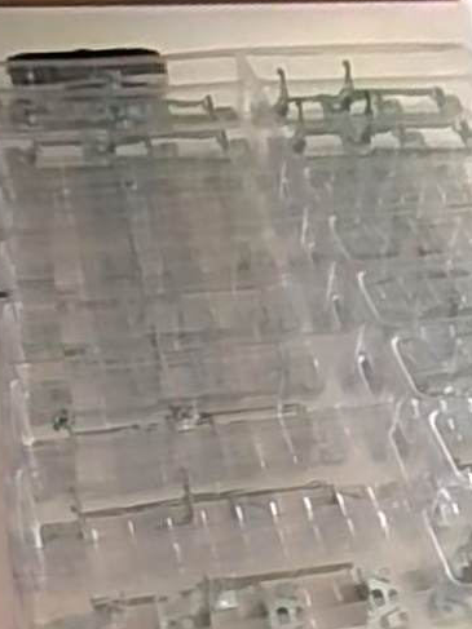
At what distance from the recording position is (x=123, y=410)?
0.446 m

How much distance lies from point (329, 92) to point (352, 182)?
0.293ft

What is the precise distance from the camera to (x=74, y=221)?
0.556 m

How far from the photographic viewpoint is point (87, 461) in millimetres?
416

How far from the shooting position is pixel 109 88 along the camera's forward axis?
619 mm

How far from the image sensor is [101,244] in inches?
21.74

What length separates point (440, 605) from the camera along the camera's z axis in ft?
1.196

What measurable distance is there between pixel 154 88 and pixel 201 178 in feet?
0.266

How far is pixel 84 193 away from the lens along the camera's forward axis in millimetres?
557

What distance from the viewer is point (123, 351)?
0.480 m

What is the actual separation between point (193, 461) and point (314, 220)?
0.597 feet

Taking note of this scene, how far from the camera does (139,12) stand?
855 millimetres

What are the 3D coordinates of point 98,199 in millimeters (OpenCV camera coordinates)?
(-78, -63, 553)

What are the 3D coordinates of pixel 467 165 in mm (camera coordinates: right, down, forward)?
(148, -92, 585)

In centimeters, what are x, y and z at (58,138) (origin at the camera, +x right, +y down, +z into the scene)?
(-10.5, -10.2, 59.1)
